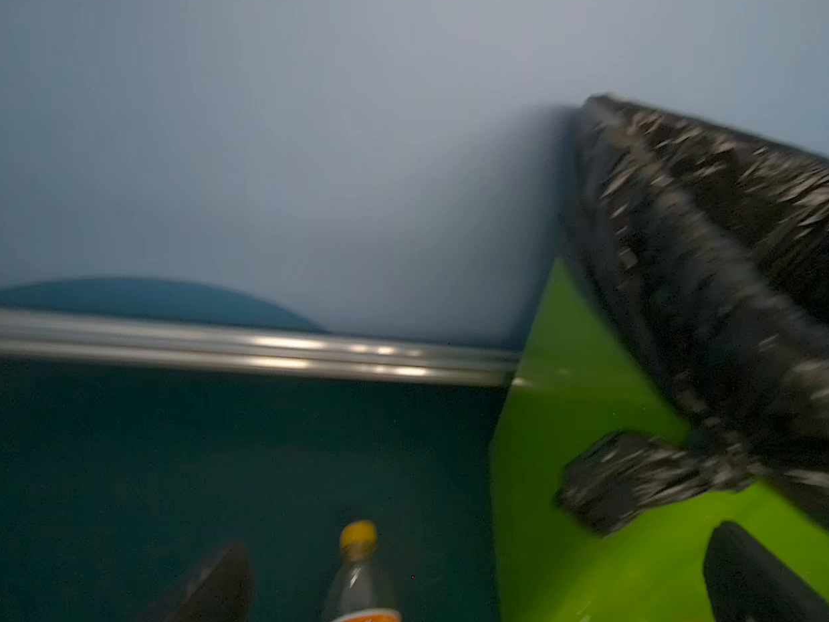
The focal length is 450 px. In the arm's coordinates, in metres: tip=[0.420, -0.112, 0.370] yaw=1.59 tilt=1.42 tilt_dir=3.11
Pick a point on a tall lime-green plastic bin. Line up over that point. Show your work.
Tall lime-green plastic bin: at (594, 589)
Where the gripper would land: below the picture
Error right in the picture ≈ 0.136 m
Error up in the picture ≈ 0.079 m
Picture right, in the arm's axes = (cos(yaw), sin(yaw)) = (cos(1.59), sin(1.59)) = (-0.019, 1.000)
Picture up, in the arm's axes = (-sin(yaw), cos(yaw)) = (-1.000, -0.019)
Move = error right × picture right + error up × picture up = 0.136 × (-0.019, 1.000) + 0.079 × (-1.000, -0.019) = (-0.082, 0.134) m
Target = tip + move = (0.420, -0.112) + (-0.082, 0.134) = (0.338, 0.022) m
Distance to move = √((-0.082)² + 0.134²) = 0.157 m
Already lined up (within 0.02 m)? 0.157 ≥ 0.02, so no
